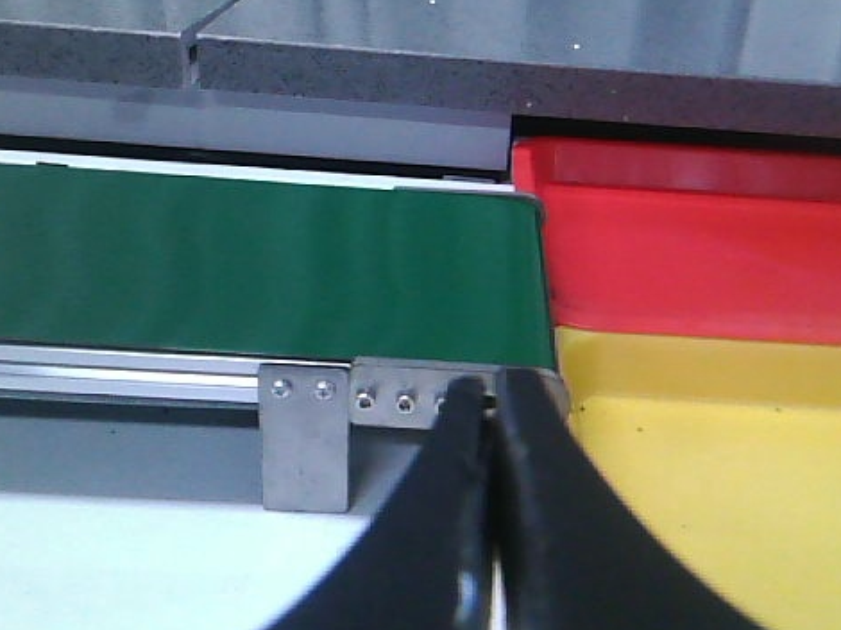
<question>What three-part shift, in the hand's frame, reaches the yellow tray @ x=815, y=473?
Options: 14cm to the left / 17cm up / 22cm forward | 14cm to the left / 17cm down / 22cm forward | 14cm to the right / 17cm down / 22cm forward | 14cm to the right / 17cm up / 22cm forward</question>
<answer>14cm to the right / 17cm down / 22cm forward</answer>
